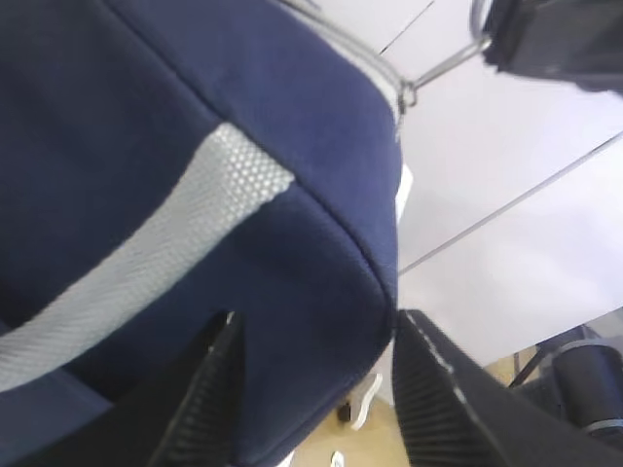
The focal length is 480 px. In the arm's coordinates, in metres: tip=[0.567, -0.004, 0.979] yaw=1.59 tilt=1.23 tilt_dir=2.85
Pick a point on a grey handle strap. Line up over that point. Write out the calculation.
Grey handle strap: pixel (146, 253)
Spot straight below the gripper: (320, 343)
Error right in the picture ≈ -0.043 m
Error up in the picture ≈ 0.017 m
Picture right, in the arm's axes = (cos(yaw), sin(yaw)) = (cos(1.59), sin(1.59)) = (-0.019, 1.000)
Picture up, in the arm's axes = (-sin(yaw), cos(yaw)) = (-1.000, -0.019)
Move = error right × picture right + error up × picture up = -0.043 × (-0.019, 1.000) + 0.017 × (-1.000, -0.019) = (-0.016, -0.043) m
New position = tip + move = (0.567, -0.004) + (-0.016, -0.043) = (0.551, -0.047) m
Length of the move = √((-0.016)² + (-0.043)²) = 0.046 m
Lined up before moving (within 0.02 m)? 0.046 ≥ 0.02, so no
